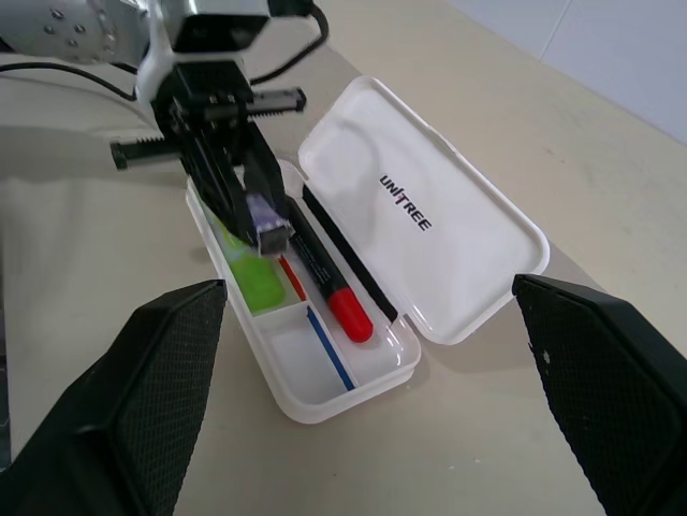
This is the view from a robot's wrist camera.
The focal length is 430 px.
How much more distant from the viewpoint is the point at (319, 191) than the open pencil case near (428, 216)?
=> 5.9 cm
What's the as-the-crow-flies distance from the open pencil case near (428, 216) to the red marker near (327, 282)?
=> 7.7 cm
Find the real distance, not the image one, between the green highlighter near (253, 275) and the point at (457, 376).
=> 13.9 cm
